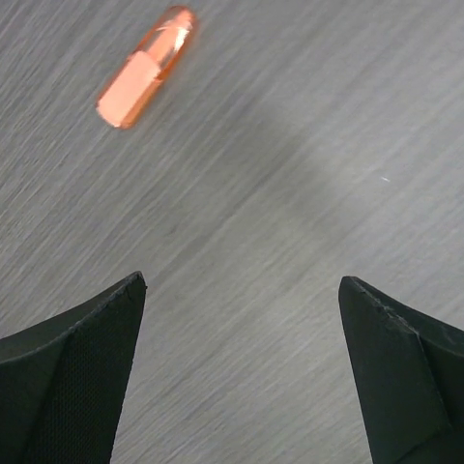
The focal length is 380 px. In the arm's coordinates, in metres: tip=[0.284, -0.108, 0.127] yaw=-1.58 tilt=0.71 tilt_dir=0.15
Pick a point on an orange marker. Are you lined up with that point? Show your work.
Orange marker: pixel (145, 68)
Spot straight below the gripper: (270, 231)
Gap right in the picture ≈ -0.077 m
Gap up in the picture ≈ 0.105 m
Picture right, in the arm's axes = (cos(yaw), sin(yaw)) = (cos(-1.58), sin(-1.58)) = (-0.009, -1.000)
Picture up, in the arm's axes = (-sin(yaw), cos(yaw)) = (1.000, -0.009)
Move = gap right × picture right + gap up × picture up = -0.077 × (-0.009, -1.000) + 0.105 × (1.000, -0.009) = (0.106, 0.076) m
Target = tip + move = (0.284, -0.108) + (0.106, 0.076) = (0.390, -0.032) m
Length of the move = √(0.106² + 0.076²) = 0.130 m
Lined up (within 0.02 m)? 0.130 ≥ 0.02, so no
